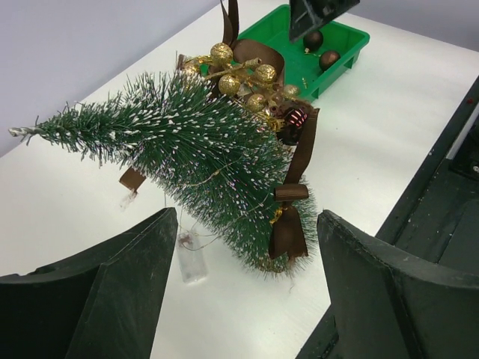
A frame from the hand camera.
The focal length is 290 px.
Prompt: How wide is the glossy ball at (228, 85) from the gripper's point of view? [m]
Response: about 0.013 meters

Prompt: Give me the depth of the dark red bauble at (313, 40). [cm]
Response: about 68.0 centimeters

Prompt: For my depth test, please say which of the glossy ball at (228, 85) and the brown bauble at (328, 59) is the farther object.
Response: the brown bauble

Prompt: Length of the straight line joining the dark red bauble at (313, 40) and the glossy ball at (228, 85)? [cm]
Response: about 58.9 centimeters

